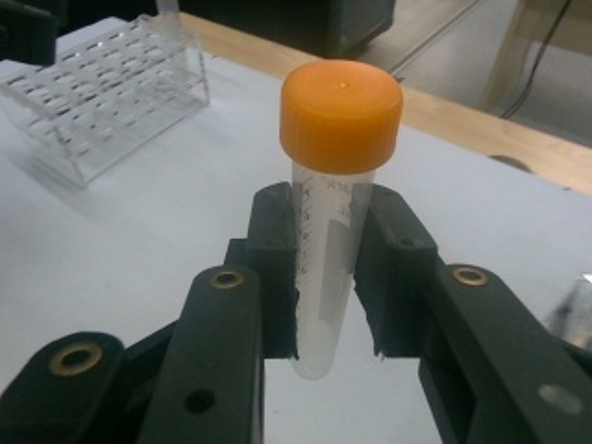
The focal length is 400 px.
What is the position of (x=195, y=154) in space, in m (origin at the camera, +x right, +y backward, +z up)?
(-0.091, -0.363, 0.061)

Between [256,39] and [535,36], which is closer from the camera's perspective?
[256,39]

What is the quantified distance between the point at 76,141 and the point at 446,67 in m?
1.891

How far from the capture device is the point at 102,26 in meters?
0.547

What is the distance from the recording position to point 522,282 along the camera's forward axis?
27.3 centimetres

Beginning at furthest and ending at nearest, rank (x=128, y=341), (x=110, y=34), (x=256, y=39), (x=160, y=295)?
(x=256, y=39) > (x=110, y=34) > (x=160, y=295) > (x=128, y=341)

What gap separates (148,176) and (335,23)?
140.9cm

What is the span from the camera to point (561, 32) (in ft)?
3.938

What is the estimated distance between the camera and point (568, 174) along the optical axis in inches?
14.76

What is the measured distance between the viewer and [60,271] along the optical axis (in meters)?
0.279

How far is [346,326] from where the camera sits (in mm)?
251

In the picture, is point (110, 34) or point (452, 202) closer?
point (452, 202)

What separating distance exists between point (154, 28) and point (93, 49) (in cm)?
5.8

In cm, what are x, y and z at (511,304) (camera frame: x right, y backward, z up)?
(3.6, -6.8, -1.4)

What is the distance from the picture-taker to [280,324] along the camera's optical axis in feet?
0.268

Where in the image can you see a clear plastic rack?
(102, 91)

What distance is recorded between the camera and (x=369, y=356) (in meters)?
0.239

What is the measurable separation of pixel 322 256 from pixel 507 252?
0.836 feet
